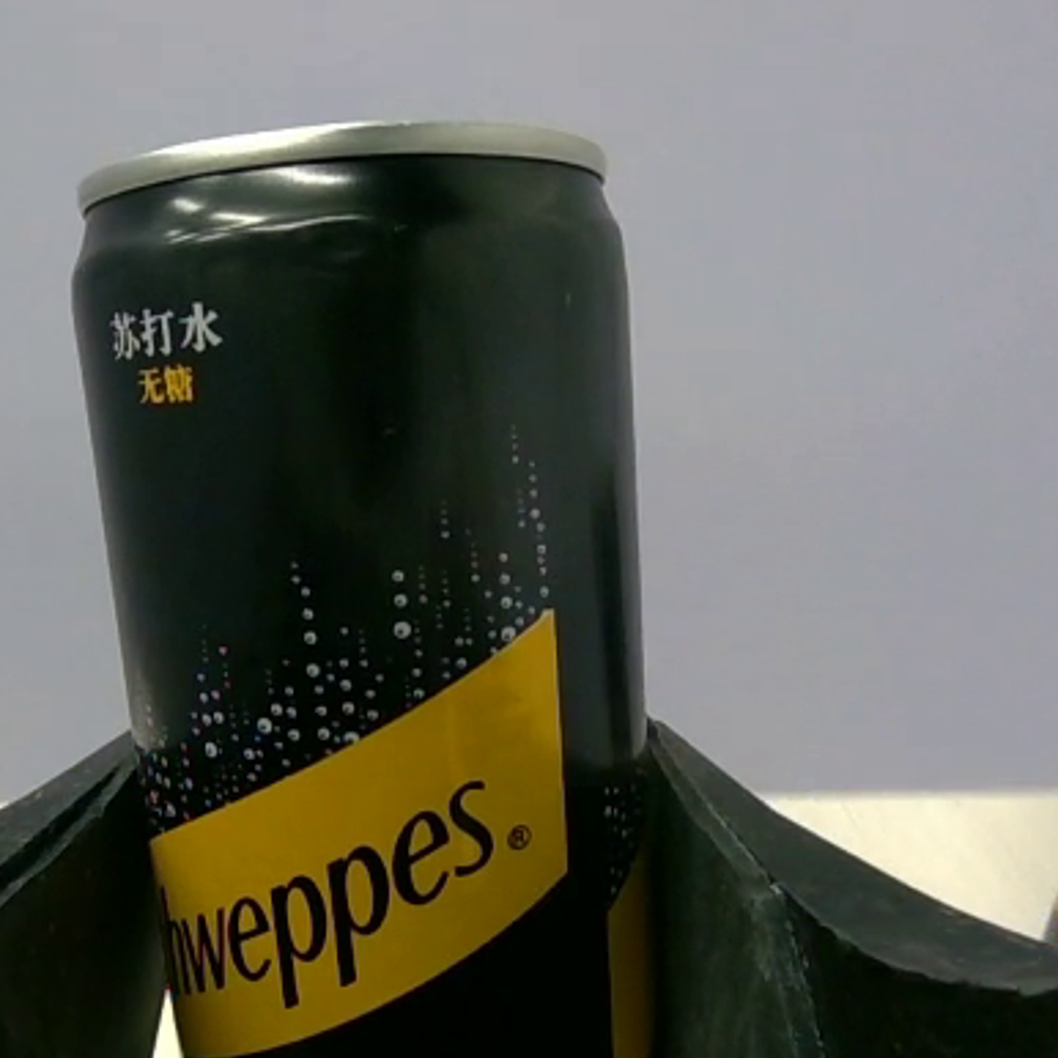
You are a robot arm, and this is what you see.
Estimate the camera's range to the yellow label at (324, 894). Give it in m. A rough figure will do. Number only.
0.10

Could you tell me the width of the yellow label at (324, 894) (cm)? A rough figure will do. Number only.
2

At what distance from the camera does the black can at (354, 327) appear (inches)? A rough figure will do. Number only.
3

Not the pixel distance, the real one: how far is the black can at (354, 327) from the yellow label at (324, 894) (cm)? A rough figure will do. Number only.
5

